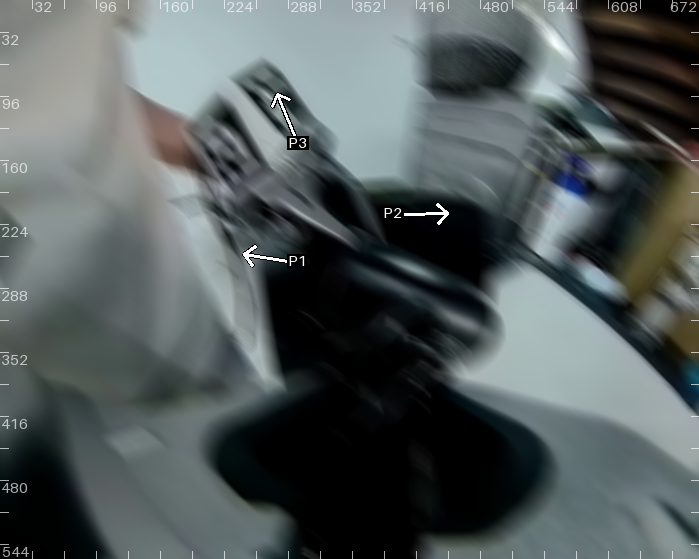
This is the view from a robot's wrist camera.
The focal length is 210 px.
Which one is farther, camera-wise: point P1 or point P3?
point P1
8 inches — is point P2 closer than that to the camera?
no
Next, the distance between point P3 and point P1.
74.8 inches
